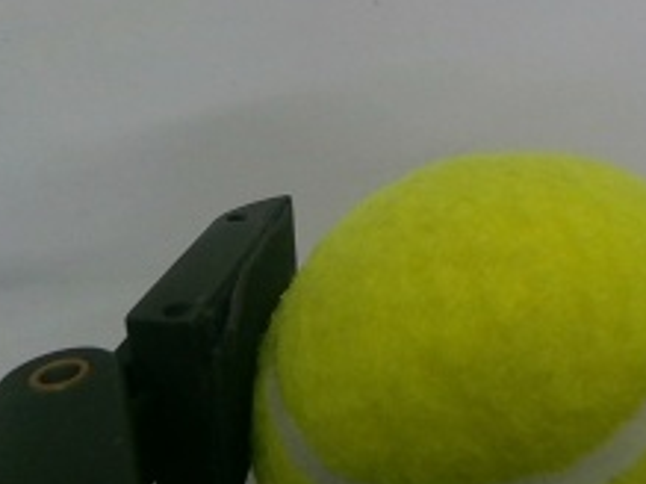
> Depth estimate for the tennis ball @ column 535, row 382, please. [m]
0.060
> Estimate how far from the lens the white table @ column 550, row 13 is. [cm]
15.2
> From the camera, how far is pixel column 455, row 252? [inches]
2.6
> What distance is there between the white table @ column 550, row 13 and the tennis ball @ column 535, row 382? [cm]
12.2
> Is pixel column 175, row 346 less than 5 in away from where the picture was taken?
Yes.
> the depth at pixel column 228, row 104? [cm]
14.9
